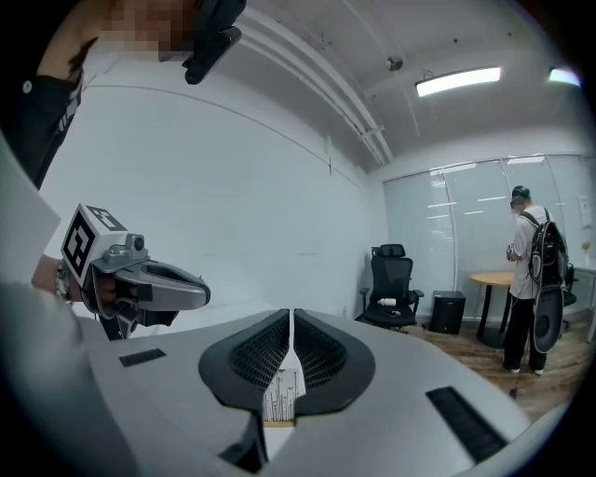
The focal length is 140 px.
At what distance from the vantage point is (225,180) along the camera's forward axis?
800mm

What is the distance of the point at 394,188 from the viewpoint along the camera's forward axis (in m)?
2.056

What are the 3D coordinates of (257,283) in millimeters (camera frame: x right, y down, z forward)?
(-254, 291, 900)

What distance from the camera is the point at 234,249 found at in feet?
2.688

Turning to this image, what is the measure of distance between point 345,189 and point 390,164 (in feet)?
4.175

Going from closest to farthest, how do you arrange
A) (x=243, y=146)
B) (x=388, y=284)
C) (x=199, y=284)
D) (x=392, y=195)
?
(x=199, y=284) < (x=243, y=146) < (x=388, y=284) < (x=392, y=195)

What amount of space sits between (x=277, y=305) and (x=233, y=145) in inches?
46.62

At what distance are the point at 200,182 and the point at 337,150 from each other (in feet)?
5.859

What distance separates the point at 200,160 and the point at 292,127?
3.292 ft

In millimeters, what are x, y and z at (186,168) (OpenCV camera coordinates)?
(-629, -414, 645)

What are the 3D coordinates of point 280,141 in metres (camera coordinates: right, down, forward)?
(-0.133, -0.876, 1.103)

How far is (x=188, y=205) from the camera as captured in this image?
0.659 meters

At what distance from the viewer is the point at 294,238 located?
1.137 metres

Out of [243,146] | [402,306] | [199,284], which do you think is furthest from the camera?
[402,306]

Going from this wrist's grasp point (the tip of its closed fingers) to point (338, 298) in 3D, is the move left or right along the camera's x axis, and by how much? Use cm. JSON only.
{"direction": "right", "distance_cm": 49.1}

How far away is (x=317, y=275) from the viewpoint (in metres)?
1.286

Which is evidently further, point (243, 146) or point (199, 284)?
point (243, 146)

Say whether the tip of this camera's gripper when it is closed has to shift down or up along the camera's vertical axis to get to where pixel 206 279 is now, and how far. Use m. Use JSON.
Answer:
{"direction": "down", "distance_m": 0.165}

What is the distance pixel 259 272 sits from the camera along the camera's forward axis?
916mm

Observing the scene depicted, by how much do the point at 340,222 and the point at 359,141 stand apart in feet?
6.810

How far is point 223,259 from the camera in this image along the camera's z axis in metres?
0.772

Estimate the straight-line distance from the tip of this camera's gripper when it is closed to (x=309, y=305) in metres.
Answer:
1.223

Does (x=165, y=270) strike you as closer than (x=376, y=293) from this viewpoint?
Yes

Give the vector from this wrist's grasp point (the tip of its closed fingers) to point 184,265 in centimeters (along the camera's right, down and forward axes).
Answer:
(-58.1, 8.5, 52.6)

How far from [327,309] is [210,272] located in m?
1.163

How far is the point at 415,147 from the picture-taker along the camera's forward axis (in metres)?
1.713
